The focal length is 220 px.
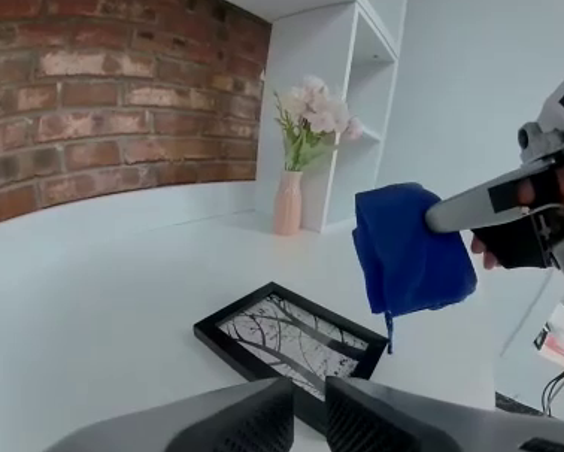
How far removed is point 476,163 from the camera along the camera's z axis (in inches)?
26.48

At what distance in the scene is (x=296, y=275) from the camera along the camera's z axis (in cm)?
32.0

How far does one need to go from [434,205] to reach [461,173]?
31.51 inches

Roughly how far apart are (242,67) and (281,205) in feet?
1.397

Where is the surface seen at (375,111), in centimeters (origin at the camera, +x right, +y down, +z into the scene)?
(27.2, -35.7, 62.9)

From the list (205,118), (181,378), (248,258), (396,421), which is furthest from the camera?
(205,118)

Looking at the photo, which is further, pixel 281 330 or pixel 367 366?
pixel 281 330

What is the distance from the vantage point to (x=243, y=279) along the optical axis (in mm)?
296

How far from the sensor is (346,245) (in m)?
0.455

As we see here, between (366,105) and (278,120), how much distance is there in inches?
15.83

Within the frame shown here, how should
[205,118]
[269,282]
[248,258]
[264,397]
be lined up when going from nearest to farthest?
[264,397]
[269,282]
[248,258]
[205,118]

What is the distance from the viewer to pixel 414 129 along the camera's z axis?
802mm

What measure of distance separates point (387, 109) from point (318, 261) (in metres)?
0.537

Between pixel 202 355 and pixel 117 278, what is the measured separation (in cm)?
18.8

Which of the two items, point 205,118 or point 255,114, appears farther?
point 255,114

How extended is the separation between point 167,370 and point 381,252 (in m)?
0.208

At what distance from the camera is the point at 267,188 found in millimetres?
599

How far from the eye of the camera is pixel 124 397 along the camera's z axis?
12.3cm

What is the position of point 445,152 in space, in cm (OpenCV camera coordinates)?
(61.7, -30.6, 74.2)

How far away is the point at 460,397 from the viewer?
126mm

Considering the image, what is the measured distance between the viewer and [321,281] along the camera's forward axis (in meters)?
0.311

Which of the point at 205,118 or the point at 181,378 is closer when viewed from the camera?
the point at 181,378

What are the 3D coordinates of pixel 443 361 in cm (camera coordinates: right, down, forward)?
(16.5, 13.5, 16.9)
